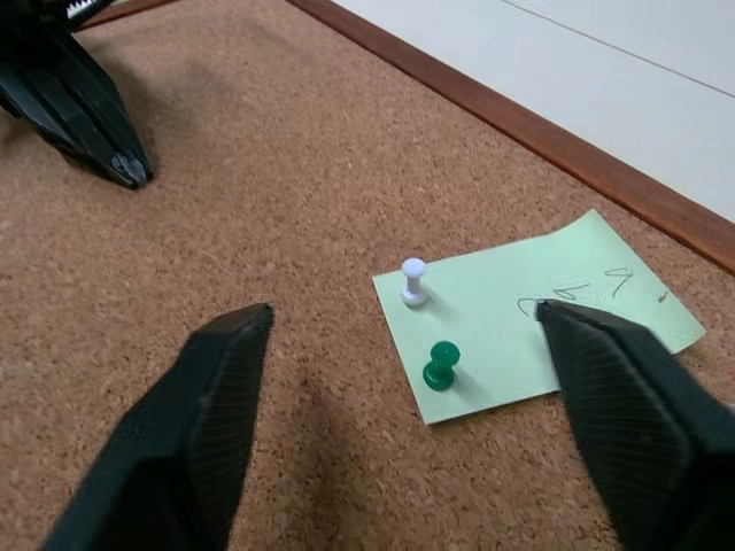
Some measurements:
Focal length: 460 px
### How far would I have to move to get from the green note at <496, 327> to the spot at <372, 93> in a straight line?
12.8 centimeters

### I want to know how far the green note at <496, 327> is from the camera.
12.8 centimeters

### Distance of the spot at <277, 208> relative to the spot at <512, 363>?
9.4 centimeters

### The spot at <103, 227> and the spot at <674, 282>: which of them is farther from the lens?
the spot at <103, 227>

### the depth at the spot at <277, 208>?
16.1 centimeters

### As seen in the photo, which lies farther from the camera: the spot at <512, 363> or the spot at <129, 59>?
the spot at <129, 59>

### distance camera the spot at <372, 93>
20.3 centimeters

